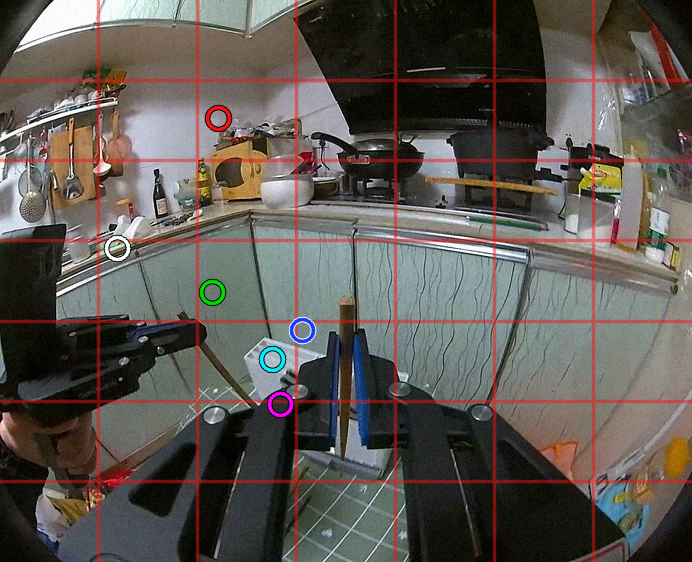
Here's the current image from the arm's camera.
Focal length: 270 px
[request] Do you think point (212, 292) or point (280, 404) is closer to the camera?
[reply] Point (280, 404)
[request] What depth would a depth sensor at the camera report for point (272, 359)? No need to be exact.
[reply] About 38 centimetres
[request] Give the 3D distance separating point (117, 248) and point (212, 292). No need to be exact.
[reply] About 38 centimetres
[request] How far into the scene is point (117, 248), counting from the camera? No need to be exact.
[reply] About 55 centimetres
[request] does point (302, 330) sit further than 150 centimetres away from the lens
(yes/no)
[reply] No
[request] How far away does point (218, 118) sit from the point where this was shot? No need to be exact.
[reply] About 120 centimetres
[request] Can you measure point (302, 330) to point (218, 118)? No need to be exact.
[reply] About 126 centimetres
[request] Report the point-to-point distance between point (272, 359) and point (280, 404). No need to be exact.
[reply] About 33 centimetres
